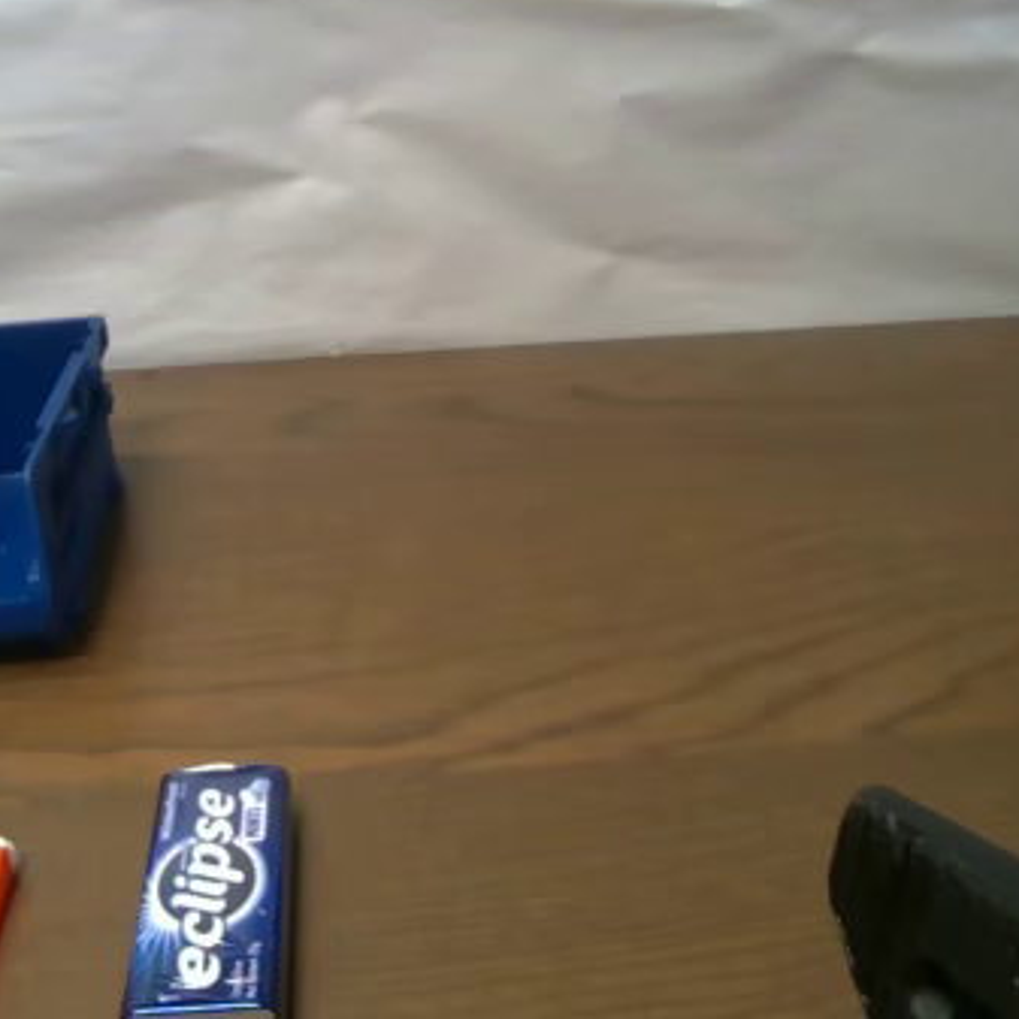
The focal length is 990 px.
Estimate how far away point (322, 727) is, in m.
0.35
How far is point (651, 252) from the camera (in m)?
0.60
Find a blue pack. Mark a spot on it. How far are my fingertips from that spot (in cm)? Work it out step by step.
Where the fingertips would meet: pixel (375, 788), depth ~ 9.9 cm
Blue pack: pixel (213, 923), depth ~ 25.2 cm
Ahead = object depth - fingertip depth = 25.2 - 9.9 = 15.3 cm
Right of the fingertips ~ -4.1 cm
Down from the fingertips ~ 8.2 cm
Straight-line distance = sqrt(ahead**2 + right**2 + down**2) = sqrt(15.3**2 + (-4.1)**2 + 8.2**2) = 17.8 cm
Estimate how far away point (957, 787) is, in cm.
31.0
